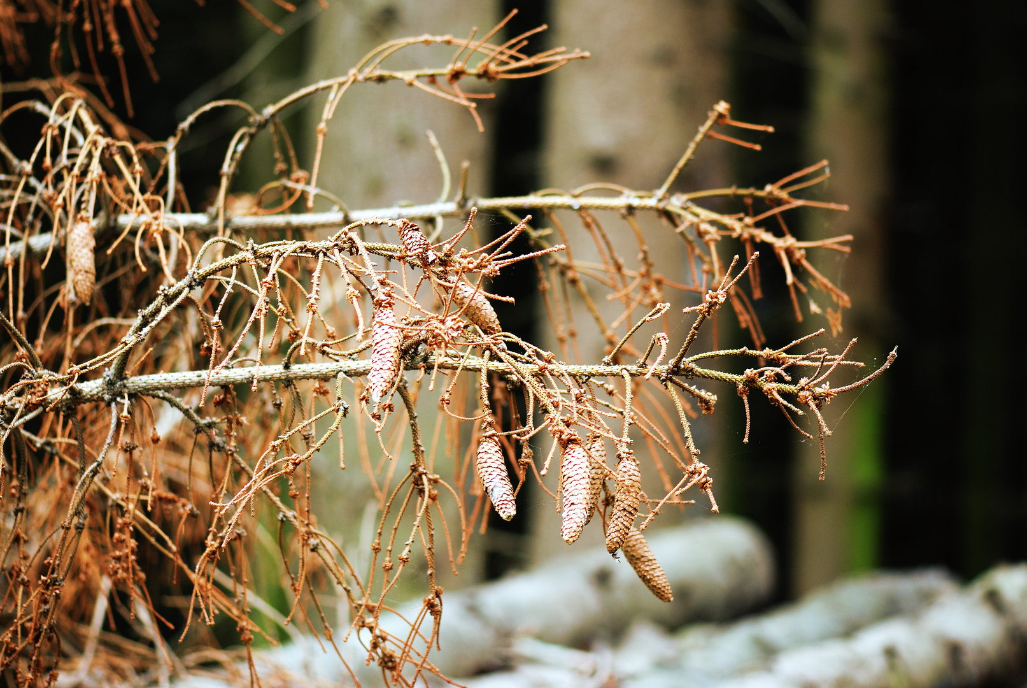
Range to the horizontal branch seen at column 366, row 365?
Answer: about 1.05 m
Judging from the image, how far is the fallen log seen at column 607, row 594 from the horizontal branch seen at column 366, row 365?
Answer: about 1.64 m
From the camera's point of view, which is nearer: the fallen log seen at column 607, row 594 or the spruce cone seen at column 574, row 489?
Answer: the spruce cone
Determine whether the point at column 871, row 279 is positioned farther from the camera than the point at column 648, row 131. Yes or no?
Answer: yes
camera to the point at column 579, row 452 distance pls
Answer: about 0.99 m
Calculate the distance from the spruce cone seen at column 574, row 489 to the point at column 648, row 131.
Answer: about 1.98 m
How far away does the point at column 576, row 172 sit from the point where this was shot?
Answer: about 2.92 m
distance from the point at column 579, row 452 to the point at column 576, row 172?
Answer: about 2.01 m
